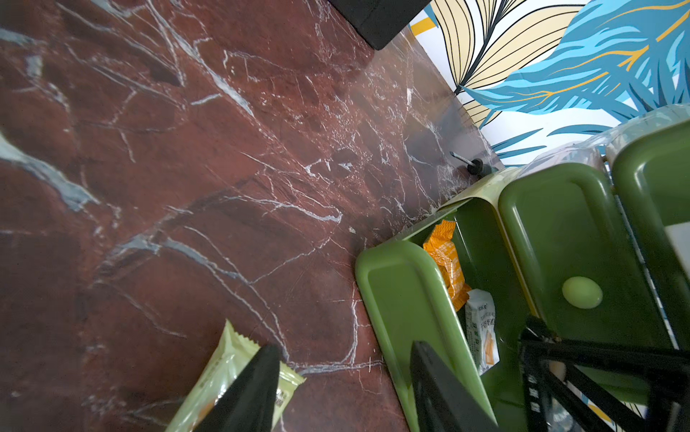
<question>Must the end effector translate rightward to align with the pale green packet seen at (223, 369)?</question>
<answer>no</answer>
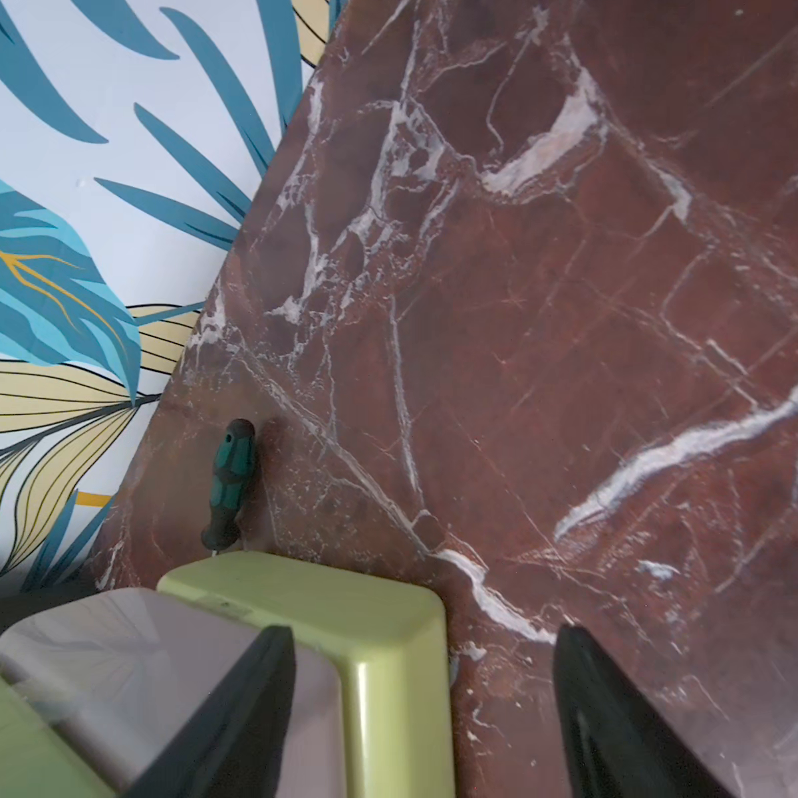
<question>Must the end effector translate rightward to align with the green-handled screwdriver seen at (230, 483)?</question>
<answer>no</answer>
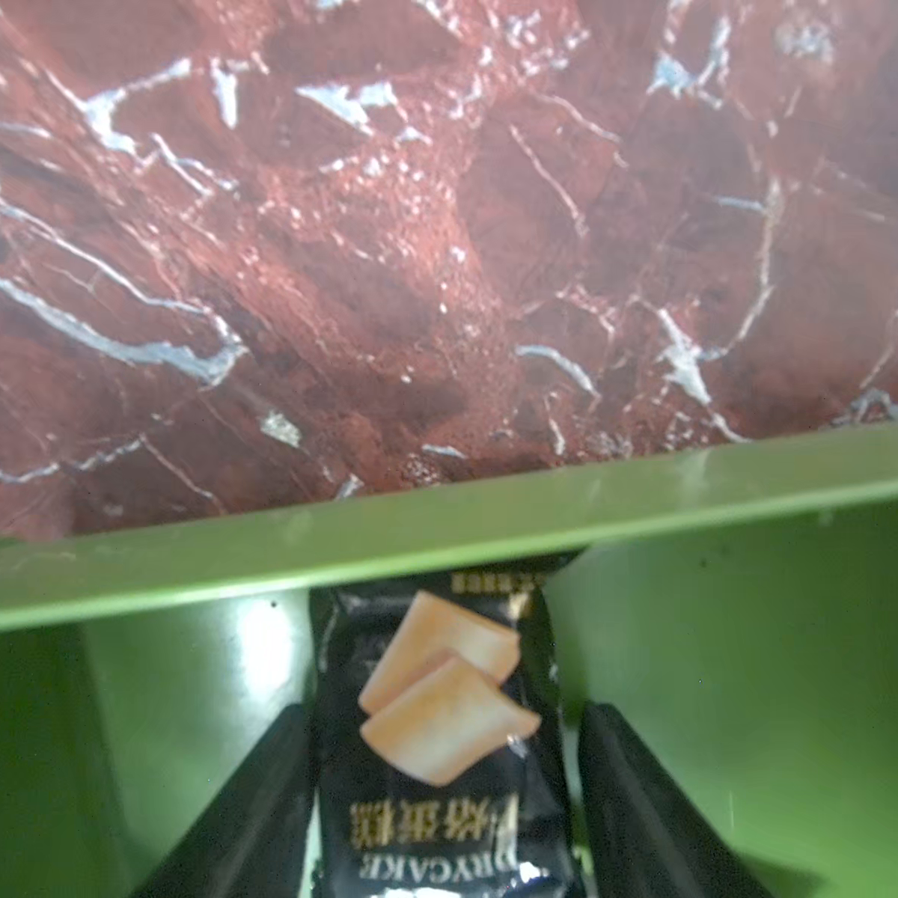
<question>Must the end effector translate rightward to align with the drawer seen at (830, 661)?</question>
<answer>yes</answer>
